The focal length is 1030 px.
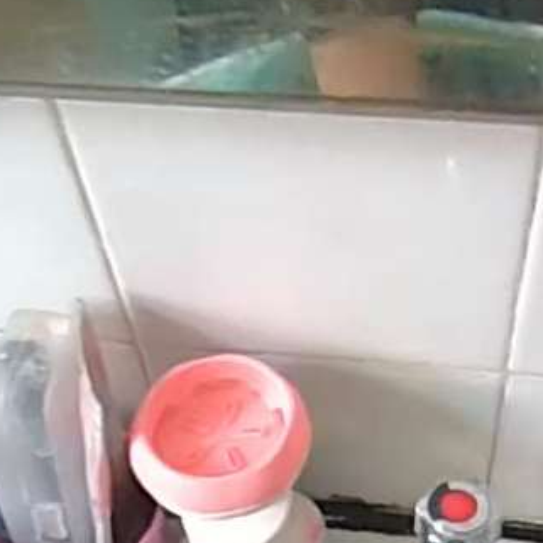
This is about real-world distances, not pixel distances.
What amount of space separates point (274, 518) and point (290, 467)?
51 millimetres

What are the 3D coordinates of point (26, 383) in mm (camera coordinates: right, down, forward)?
(-89, 41, 381)

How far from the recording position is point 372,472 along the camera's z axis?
1.642 feet

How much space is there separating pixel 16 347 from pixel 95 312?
36 mm

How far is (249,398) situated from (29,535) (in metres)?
0.11

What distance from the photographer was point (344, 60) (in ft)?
1.84

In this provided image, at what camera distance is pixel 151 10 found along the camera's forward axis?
1.13 metres

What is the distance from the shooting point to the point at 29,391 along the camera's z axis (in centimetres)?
38.1

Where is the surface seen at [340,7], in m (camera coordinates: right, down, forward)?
(0.037, -0.137, 0.551)

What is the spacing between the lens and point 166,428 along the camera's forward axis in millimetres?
392

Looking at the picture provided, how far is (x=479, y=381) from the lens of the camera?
418 millimetres

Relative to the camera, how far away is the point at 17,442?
15.31 inches

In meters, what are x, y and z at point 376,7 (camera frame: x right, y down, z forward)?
(0.056, -0.138, 0.550)

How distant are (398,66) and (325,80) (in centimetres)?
4.0

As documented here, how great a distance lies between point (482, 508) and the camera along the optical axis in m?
0.40

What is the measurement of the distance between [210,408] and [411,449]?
120mm

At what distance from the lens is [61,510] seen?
41.6 cm
